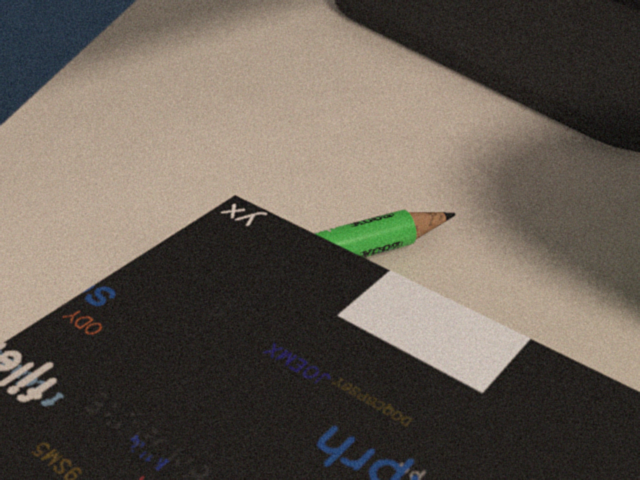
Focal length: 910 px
what depth is the surface at column 126, row 254 at
[meters] Leave out the unit. -> 0.244
What distance separates the surface at column 353, row 242 from the camera in meters? Leave out the unit. -> 0.236
From the surface at column 359, row 268, how far is the surface at column 126, row 254 in meters? Leave out the unit. -> 0.083
Depth reading at the surface at column 136, row 36 in meters? Leave out the unit. -> 0.354
